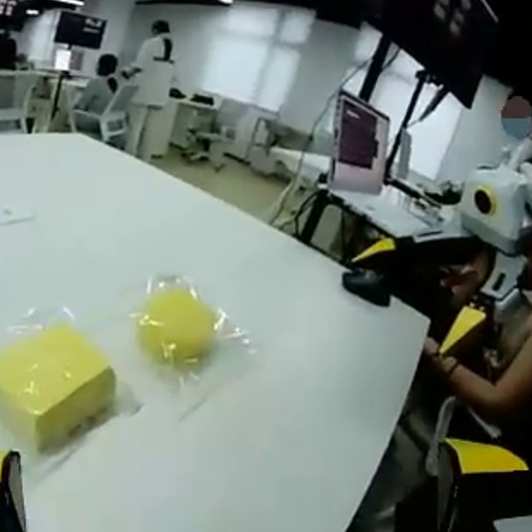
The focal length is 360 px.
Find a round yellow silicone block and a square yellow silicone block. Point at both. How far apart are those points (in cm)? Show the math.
Round yellow silicone block: at (177, 320), depth ≈ 33.8 cm
Square yellow silicone block: at (50, 380), depth ≈ 22.6 cm
Offset across the image ≈ 8.3 cm
Depth offset = 33.8 - 22.6 = 11.2 cm
Straight-line distance = √(offset across the image² + depth offset²) = √(8.3² + 11.2²) = 13.9 cm
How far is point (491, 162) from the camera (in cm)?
328.3
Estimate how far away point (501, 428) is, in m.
0.576
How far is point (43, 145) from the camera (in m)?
0.854
